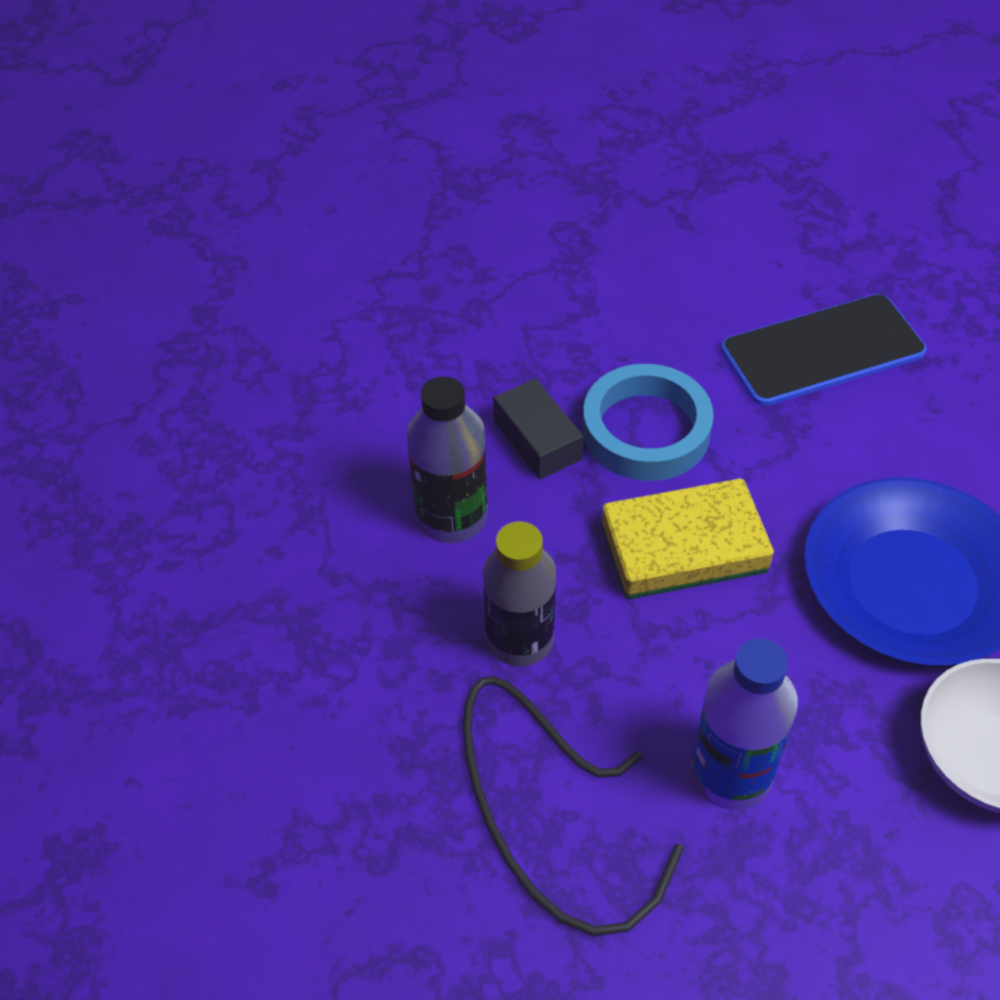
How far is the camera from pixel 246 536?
101.7 cm

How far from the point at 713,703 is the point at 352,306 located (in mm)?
526

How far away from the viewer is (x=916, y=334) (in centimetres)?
112.2

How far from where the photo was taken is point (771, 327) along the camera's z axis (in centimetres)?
113.0

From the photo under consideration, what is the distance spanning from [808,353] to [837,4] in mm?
523

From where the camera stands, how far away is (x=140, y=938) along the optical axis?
0.833 meters

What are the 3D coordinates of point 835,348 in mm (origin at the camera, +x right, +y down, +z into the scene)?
(278, -126, 1114)

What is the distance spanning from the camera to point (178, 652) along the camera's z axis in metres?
0.957

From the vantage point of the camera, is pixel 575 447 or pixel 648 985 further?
pixel 575 447

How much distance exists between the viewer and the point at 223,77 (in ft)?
4.475

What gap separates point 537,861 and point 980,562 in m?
0.397

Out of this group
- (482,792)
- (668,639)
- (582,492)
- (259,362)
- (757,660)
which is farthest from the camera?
(259,362)

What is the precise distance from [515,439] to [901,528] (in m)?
0.301

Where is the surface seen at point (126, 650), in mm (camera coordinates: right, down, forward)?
(-267, 107, 959)

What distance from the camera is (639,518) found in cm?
98.9

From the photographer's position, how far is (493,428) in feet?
3.537

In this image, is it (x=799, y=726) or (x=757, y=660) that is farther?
(x=799, y=726)
